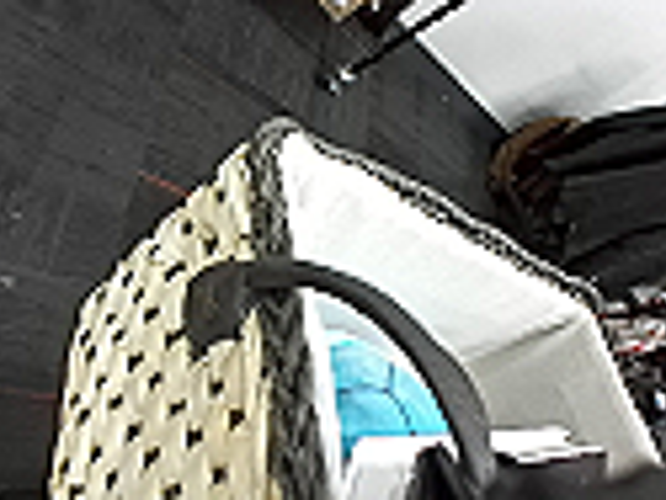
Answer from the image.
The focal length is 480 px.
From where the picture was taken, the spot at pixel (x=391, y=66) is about 69.6 in away.
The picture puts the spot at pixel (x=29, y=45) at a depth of 35.3 in.
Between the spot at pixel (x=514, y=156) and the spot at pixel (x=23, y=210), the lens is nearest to the spot at pixel (x=23, y=210).
